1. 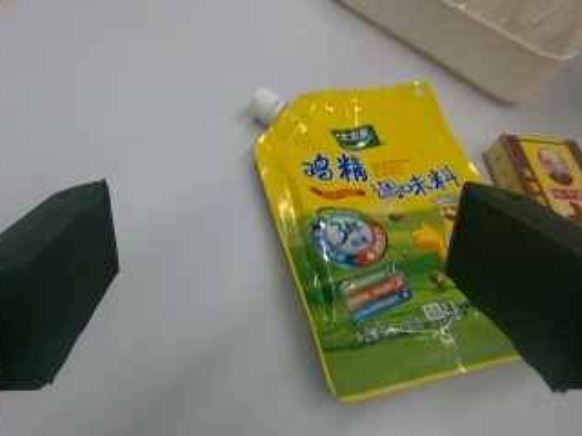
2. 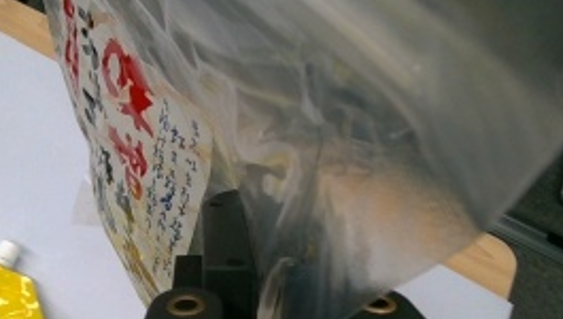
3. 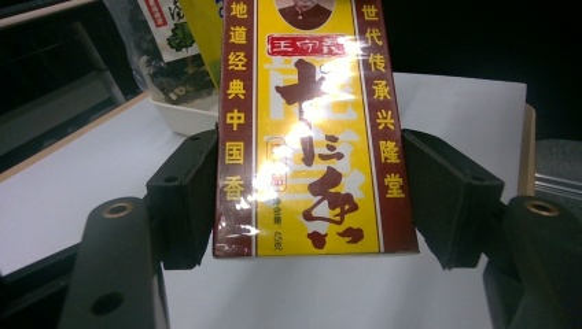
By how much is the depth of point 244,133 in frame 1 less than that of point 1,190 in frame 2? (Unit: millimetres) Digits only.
149
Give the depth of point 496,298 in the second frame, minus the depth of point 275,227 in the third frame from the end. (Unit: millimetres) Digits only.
210
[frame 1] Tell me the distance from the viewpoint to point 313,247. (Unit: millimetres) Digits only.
210
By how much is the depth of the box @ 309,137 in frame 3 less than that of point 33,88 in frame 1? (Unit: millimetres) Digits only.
165
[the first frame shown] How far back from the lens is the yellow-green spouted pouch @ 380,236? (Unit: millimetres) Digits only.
221
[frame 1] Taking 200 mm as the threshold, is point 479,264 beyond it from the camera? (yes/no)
No
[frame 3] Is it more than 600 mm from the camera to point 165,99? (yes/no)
No
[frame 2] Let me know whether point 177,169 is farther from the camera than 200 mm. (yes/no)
No
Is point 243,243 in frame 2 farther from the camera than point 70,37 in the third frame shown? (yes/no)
No
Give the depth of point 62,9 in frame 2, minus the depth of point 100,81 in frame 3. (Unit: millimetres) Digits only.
-1445
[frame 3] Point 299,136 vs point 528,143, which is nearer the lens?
point 299,136
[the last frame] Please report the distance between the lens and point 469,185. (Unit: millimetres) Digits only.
62
